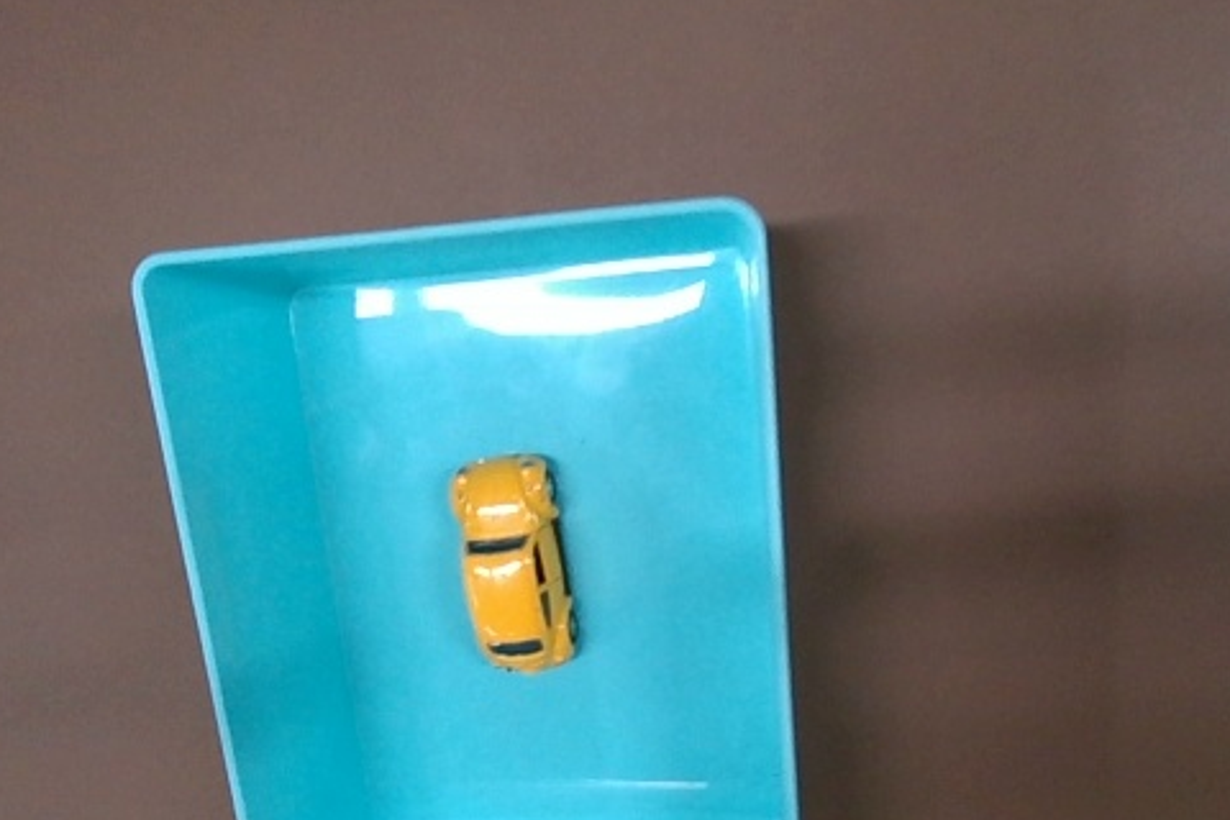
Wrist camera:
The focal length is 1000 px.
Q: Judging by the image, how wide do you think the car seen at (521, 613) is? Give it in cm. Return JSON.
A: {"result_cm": 4.8}
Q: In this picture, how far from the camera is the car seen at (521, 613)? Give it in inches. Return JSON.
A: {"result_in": 18.1}
